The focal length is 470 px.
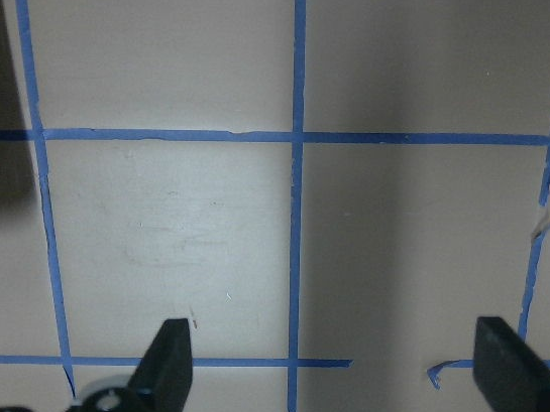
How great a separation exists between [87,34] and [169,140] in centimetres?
11.2

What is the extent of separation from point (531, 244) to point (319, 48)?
279 mm

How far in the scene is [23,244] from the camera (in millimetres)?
470

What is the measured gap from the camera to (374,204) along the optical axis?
17.61 inches

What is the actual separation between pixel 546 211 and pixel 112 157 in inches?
16.32

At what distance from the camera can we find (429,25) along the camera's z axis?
1.328ft

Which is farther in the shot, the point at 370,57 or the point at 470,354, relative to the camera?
the point at 470,354

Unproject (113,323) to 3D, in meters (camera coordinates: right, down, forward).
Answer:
(-0.165, 0.121, 0.489)

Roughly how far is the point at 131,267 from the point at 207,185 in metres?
0.11

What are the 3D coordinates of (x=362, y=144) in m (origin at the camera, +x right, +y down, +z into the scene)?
(0.081, -0.057, 0.433)

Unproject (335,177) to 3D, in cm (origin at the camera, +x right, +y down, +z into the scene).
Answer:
(5.7, -2.7, 44.2)

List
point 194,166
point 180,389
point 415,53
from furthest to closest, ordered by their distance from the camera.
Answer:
point 194,166 > point 415,53 > point 180,389

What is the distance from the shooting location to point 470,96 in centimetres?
41.8

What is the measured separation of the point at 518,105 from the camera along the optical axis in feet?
1.37

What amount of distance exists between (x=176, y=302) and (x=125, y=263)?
6.3cm

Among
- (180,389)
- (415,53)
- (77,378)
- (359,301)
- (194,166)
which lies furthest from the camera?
(77,378)

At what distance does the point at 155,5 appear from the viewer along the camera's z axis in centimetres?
40.9

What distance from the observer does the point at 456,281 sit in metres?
0.47

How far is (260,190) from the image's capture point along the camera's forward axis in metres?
0.45

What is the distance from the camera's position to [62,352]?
1.639 ft

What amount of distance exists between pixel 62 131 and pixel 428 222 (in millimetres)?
352

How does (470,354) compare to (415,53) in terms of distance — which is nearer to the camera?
(415,53)
